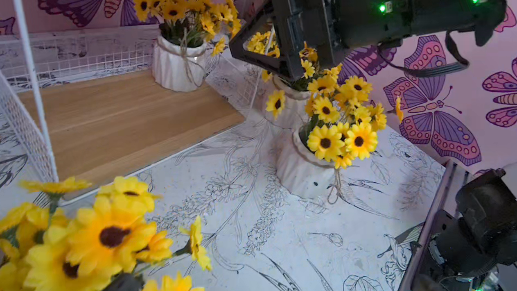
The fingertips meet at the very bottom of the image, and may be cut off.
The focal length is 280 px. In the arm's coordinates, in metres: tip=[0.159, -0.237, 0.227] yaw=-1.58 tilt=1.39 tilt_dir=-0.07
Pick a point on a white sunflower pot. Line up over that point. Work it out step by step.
White sunflower pot: at (305, 174)
Going straight down, the gripper lands: below the image
Error right in the image ≈ 0.102 m
Error up in the image ≈ 0.242 m
Image right, in the arm's axes = (cos(yaw), sin(yaw)) = (cos(-1.58), sin(-1.58)) = (-0.009, -1.000)
Image up, in the arm's axes = (-sin(yaw), cos(yaw)) = (1.000, -0.009)
Move = error right × image right + error up × image up = 0.102 × (-0.009, -1.000) + 0.242 × (1.000, -0.009) = (0.241, -0.104) m
New position = tip + move = (0.159, -0.237) + (0.241, -0.104) = (0.400, -0.341) m
Distance to move = √(0.241² + (-0.104)²) = 0.262 m
Already lined up (within 0.02 m)? 0.262 ≥ 0.02, so no
